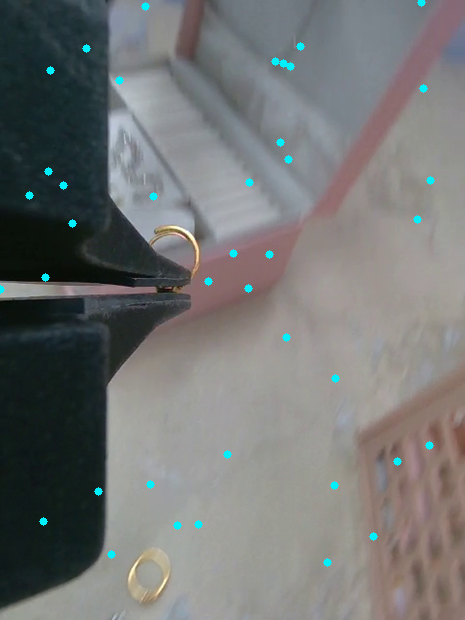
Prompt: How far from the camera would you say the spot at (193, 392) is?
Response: Approximately 30.7 cm

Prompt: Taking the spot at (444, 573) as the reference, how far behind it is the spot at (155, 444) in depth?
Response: Approximately 8.0 cm

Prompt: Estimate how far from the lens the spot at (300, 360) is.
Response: Approximately 33.5 cm

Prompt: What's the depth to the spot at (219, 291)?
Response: Approximately 32.3 cm

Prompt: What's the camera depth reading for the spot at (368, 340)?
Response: Approximately 35.5 cm

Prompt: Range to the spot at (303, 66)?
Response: Approximately 29.5 cm

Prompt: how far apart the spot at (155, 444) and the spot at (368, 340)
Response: Approximately 19.1 cm

